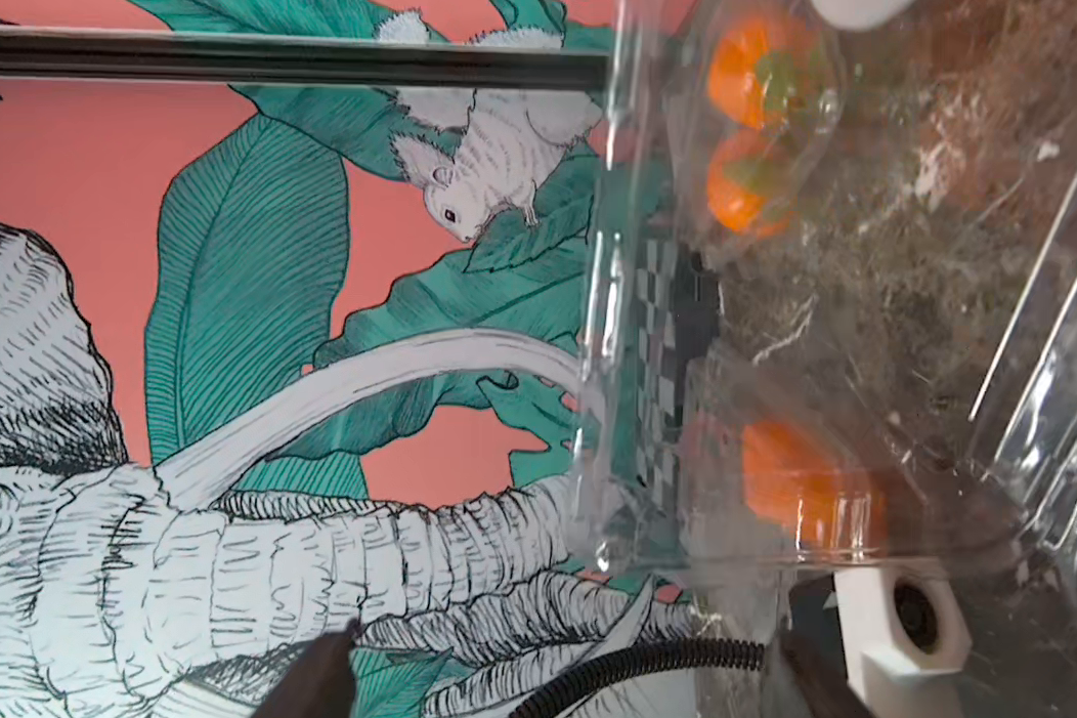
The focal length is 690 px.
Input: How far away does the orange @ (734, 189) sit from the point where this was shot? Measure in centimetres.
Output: The orange @ (734, 189) sits about 40.0 centimetres away.
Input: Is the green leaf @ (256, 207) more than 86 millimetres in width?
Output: Yes.
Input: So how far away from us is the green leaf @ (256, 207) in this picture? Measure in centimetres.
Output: That's 72.2 centimetres.
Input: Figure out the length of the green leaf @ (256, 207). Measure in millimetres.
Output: It's about 296 millimetres long.
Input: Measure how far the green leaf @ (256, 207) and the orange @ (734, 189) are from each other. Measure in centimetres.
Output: Estimated: 52.5 centimetres.
